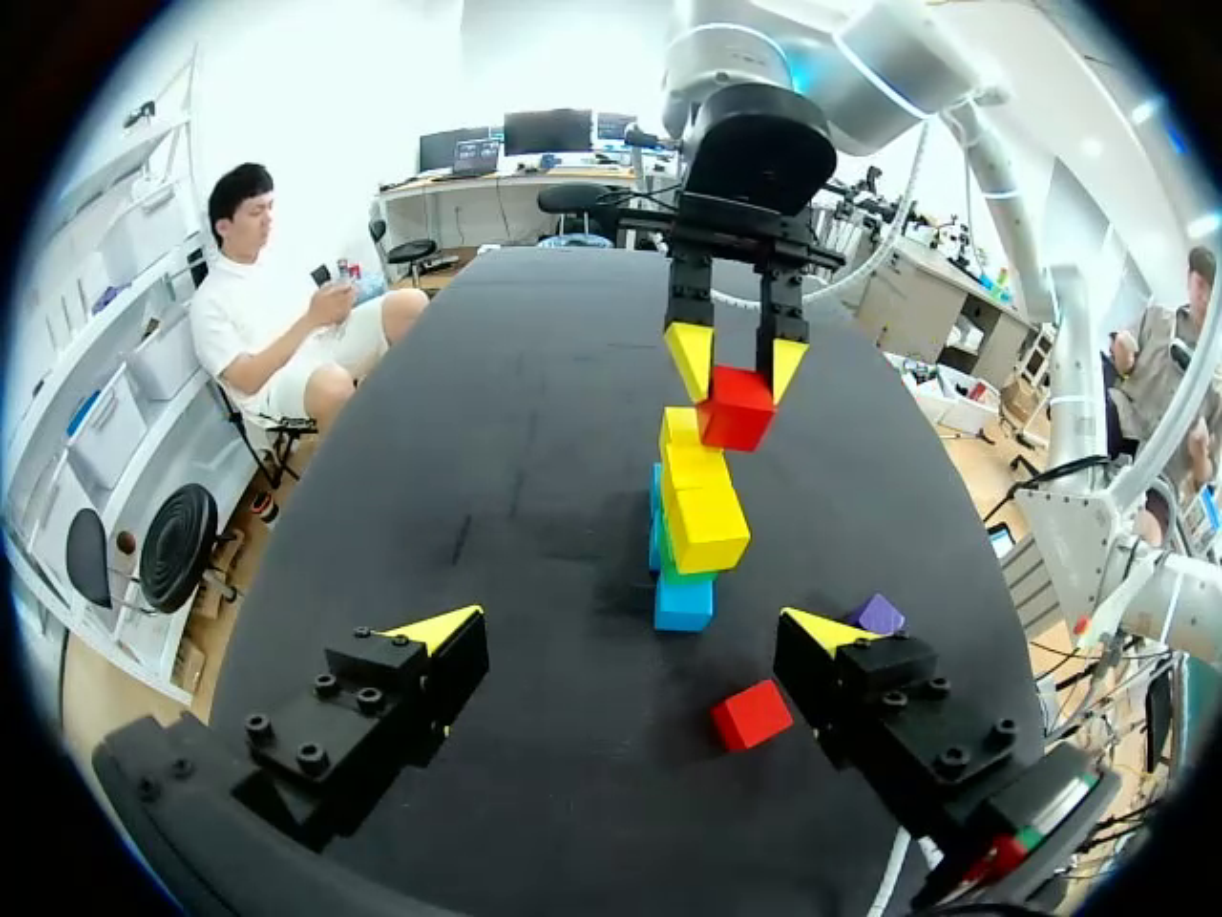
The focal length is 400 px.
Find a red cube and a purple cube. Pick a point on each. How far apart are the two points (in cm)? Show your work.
Red cube: pixel (736, 411), depth ~ 18.4 cm
Purple cube: pixel (875, 616), depth ~ 21.0 cm
Gap in the image plane ~ 16.2 cm
Depth gap = 21.0 - 18.4 = 2.6 cm
Straight-line distance = sqrt(gap in the image plane**2 + depth gap**2) = sqrt(16.2**2 + 2.6**2) = 16.4 cm
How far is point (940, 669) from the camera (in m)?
0.205
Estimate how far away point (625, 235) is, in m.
2.170
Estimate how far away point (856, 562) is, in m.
0.272
